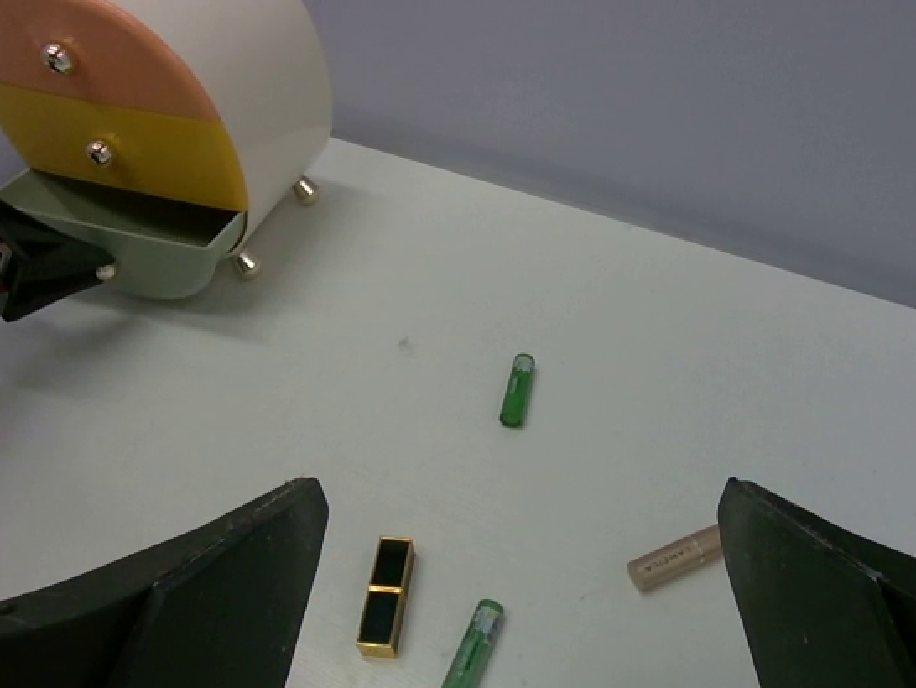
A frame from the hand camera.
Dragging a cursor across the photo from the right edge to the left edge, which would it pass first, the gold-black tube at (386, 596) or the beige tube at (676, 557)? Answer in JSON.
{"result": "the beige tube"}
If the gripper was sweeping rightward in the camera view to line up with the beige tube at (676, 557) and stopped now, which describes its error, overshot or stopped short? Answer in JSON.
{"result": "stopped short"}
